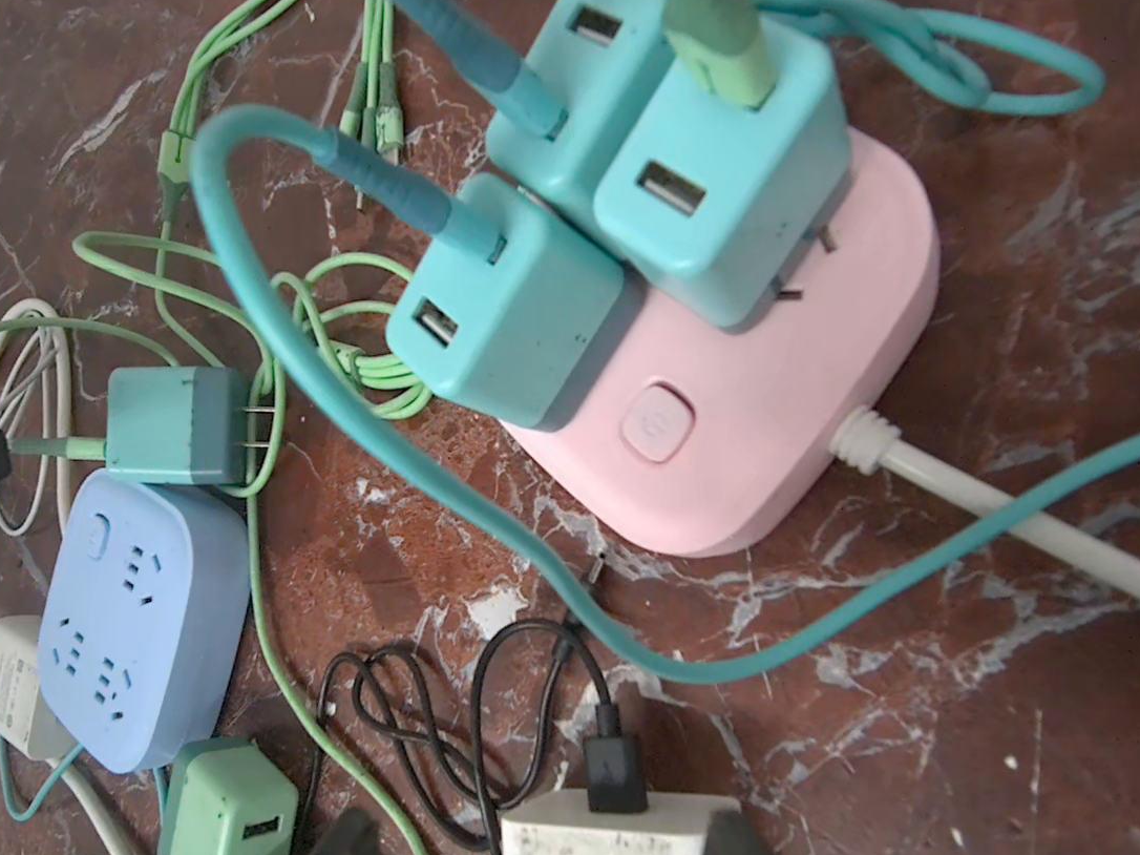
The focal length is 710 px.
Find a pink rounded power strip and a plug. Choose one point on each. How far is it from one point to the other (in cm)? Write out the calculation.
Pink rounded power strip: pixel (694, 442), depth ≈ 16.0 cm
Plug: pixel (505, 329), depth ≈ 13.9 cm
Offset in the image plane ≈ 4.7 cm
Depth offset = 16.0 - 13.9 = 2.1 cm
Straight-line distance = √(offset in the image plane² + depth offset²) = √(4.7² + 2.1²) = 5.1 cm
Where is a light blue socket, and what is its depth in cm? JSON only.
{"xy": [603, 79], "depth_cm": 12.9}
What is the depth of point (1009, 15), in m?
0.164
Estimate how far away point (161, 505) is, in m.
0.272
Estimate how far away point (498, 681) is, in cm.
21.6
